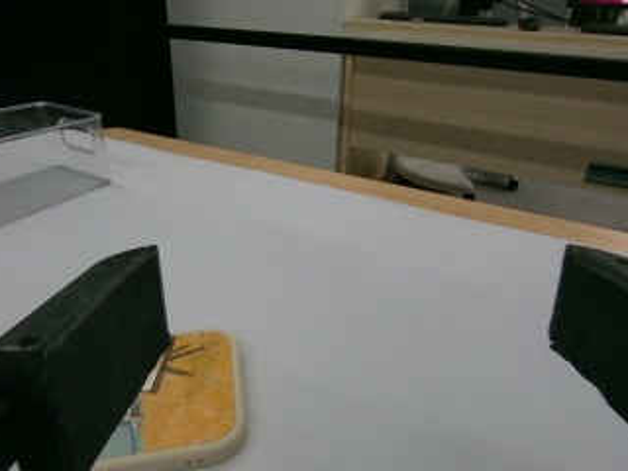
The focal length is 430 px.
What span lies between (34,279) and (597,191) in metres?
1.47

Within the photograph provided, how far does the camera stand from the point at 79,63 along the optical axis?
1.19 meters

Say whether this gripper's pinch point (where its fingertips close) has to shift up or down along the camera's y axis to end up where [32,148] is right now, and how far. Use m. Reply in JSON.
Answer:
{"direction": "up", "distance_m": 0.085}

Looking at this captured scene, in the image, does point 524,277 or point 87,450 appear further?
point 524,277

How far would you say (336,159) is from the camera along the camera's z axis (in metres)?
1.62

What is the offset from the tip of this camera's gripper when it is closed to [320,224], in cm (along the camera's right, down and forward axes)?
(-0.4, -1.6, 28.4)

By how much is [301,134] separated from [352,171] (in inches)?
9.88

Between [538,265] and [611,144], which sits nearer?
[538,265]

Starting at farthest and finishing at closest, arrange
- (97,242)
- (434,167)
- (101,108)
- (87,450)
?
(434,167), (101,108), (97,242), (87,450)

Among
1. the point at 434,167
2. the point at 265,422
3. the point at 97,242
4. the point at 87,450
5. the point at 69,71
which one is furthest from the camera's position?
the point at 434,167

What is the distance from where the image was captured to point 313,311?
0.947 feet

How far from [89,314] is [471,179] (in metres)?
2.26

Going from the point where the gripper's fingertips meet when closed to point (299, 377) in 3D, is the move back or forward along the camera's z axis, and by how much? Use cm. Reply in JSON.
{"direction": "forward", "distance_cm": 12.5}

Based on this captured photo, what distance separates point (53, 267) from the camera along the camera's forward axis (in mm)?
324

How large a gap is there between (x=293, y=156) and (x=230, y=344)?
1.49 m

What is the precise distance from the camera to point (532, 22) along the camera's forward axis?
4.267ft

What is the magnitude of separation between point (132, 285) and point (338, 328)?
20.7 centimetres

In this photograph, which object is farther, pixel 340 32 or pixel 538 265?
pixel 340 32

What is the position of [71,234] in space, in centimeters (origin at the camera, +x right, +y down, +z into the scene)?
(-20.9, -0.1, 37.0)

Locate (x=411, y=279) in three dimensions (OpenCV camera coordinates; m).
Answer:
(0.074, 0.034, 0.324)

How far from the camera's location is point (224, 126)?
1772 mm

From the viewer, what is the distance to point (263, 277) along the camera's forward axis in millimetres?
321

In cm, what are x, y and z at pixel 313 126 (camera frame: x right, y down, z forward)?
(-0.3, -40.7, 159.5)

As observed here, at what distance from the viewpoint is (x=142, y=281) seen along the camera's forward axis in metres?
0.08

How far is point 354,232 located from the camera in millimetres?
386

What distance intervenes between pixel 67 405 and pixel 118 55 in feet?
4.83

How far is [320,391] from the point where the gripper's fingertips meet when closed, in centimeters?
14.0
